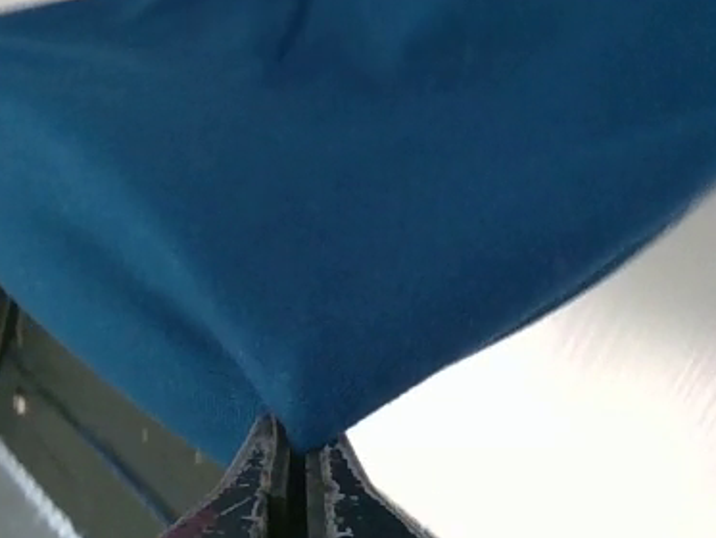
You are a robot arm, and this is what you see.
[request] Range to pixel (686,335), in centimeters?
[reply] approximately 24.4 centimeters
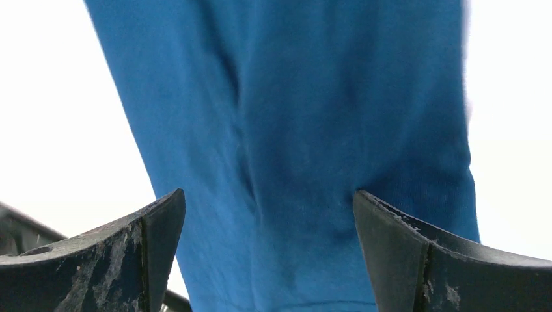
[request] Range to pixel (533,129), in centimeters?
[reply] approximately 11.2 centimeters
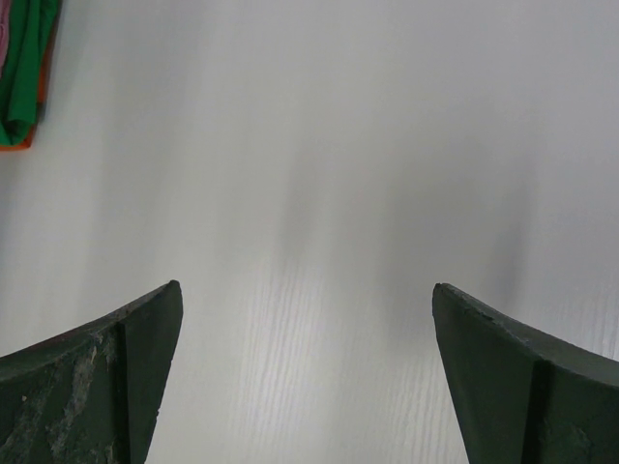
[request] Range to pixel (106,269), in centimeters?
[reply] approximately 38.7 centimeters
